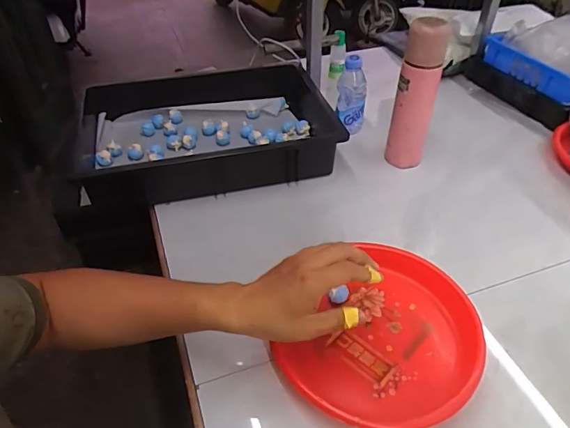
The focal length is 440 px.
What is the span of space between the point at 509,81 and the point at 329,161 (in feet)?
1.629

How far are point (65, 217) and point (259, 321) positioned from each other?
3.060 feet

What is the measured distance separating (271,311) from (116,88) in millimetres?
617

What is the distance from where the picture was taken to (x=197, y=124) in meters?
0.899

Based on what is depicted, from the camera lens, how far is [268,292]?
1.468ft

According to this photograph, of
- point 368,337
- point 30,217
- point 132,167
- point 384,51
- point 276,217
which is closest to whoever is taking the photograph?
point 368,337

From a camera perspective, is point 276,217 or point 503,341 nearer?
point 503,341

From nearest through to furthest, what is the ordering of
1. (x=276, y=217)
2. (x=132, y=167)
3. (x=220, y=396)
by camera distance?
(x=220, y=396), (x=132, y=167), (x=276, y=217)

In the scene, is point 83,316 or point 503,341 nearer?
point 83,316

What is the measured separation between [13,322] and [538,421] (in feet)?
1.771

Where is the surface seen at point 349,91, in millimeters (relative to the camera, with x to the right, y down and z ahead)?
(124, -236, 848)

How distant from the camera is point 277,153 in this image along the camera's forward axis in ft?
2.299

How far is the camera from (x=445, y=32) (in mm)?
644

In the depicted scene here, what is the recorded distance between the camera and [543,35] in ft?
3.005

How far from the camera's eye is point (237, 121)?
35.31 inches

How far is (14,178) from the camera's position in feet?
6.181

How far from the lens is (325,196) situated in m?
0.754

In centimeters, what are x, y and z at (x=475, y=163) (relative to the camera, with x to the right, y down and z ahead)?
(35.5, -9.4, 81.7)

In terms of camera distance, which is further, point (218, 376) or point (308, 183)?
point (308, 183)

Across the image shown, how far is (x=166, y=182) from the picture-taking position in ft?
2.282

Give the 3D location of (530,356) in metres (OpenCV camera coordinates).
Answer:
(0.299, 0.174, 0.534)

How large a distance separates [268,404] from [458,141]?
65.4cm

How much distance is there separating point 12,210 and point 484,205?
1.685 meters
